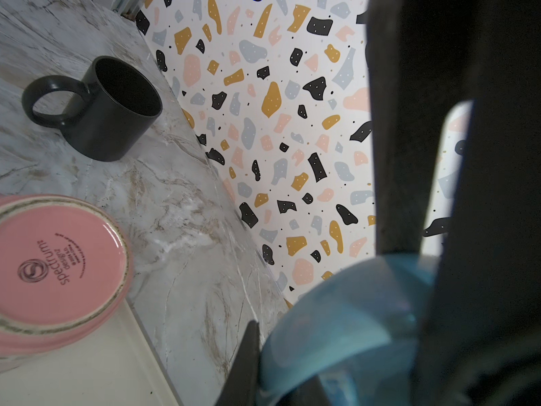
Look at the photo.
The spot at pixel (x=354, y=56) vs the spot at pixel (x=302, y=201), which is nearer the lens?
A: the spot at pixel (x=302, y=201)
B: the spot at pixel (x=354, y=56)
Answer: B
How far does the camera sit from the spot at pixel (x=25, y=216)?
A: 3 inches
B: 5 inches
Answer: B
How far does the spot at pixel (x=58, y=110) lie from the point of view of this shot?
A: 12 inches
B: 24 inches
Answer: A
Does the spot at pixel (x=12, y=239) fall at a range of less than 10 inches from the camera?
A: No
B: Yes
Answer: B
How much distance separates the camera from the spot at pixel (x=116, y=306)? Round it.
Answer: 6 inches
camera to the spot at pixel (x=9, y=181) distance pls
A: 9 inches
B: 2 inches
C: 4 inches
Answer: A
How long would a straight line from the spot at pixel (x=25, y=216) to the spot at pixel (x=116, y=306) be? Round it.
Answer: 3 inches
